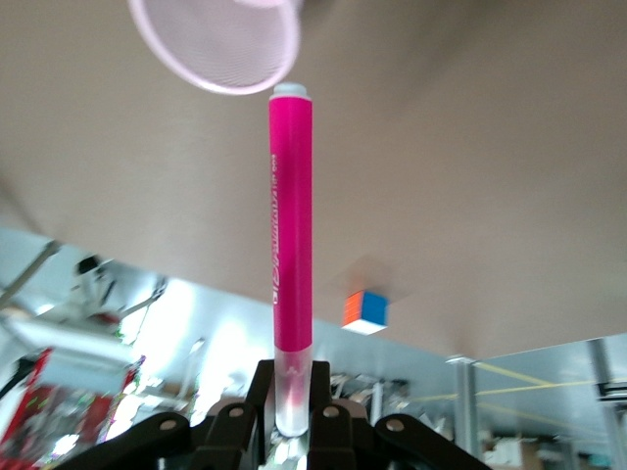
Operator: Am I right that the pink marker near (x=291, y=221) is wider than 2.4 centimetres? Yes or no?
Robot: no
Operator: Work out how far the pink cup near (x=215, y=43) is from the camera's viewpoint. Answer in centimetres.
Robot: About 25.1 centimetres.
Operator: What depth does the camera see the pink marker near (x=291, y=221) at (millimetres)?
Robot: I'd say 124 millimetres.
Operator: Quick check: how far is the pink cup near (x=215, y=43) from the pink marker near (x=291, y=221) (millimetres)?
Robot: My estimate is 187 millimetres.
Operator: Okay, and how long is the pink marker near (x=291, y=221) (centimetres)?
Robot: around 12.8 centimetres
